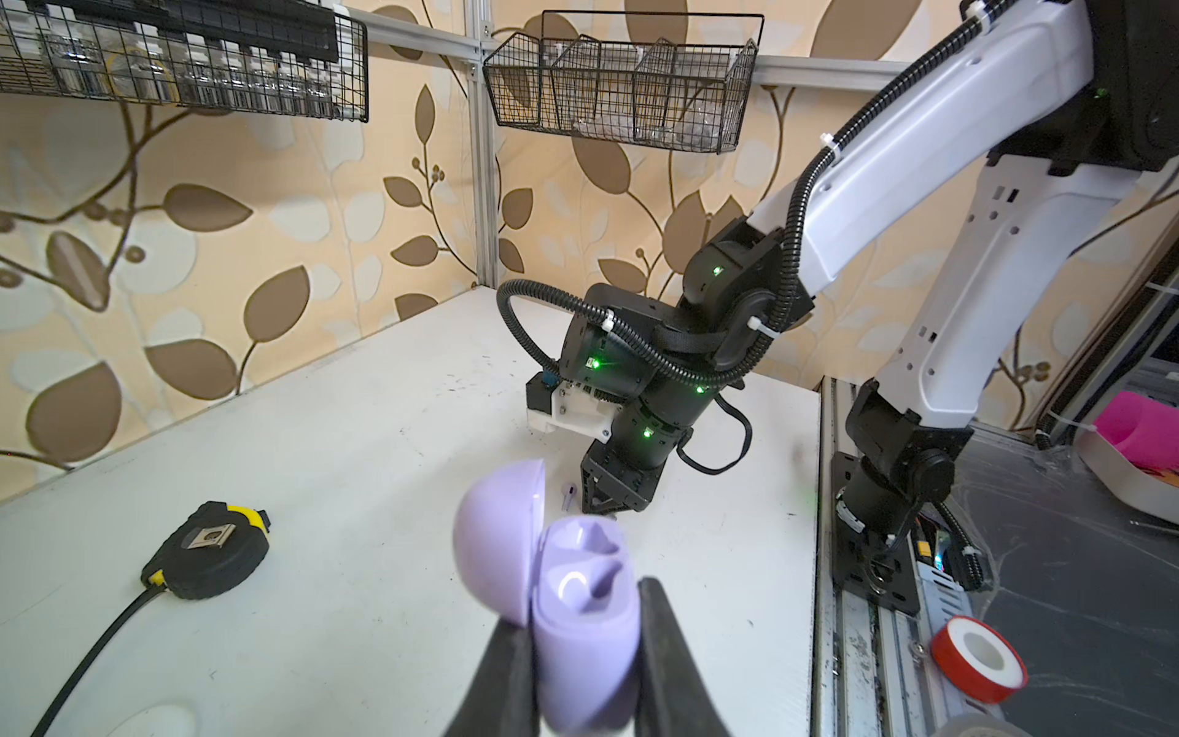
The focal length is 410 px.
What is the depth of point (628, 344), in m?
0.293
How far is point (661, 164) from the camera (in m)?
0.707
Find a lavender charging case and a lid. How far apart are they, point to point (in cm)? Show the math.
Lavender charging case: at (559, 577), depth ≈ 7.3 cm
Lid: at (501, 508), depth ≈ 7.7 cm
Gap in the image plane ≈ 1.5 cm
Depth gap = 7.7 − 7.3 = 0.4 cm
Straight-line distance = √(gap in the image plane² + depth gap²) = √(1.5² + 0.4²) = 1.6 cm
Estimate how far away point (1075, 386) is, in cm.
55.8
